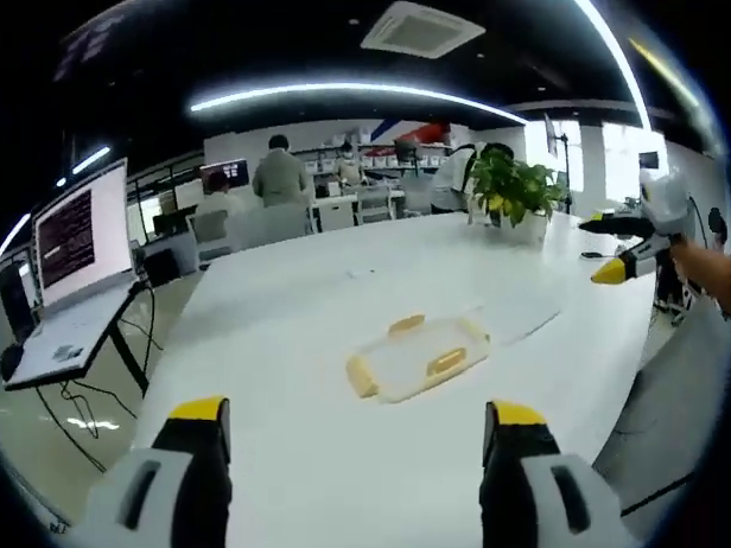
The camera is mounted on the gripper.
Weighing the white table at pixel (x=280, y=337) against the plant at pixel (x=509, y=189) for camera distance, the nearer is the white table.
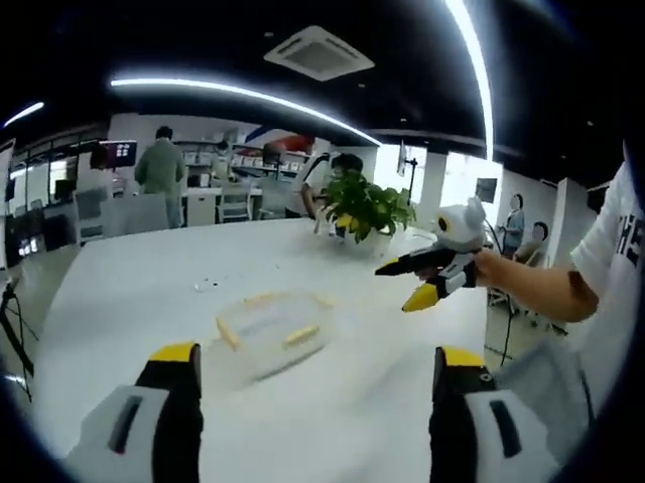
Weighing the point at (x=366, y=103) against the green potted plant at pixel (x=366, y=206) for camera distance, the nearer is the green potted plant at pixel (x=366, y=206).
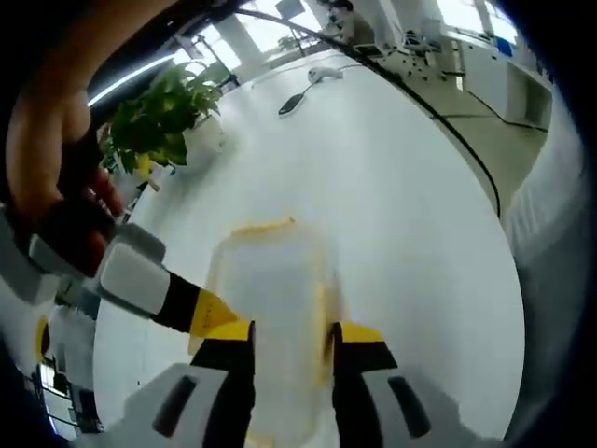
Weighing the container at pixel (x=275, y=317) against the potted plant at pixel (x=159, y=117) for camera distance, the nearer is the container.
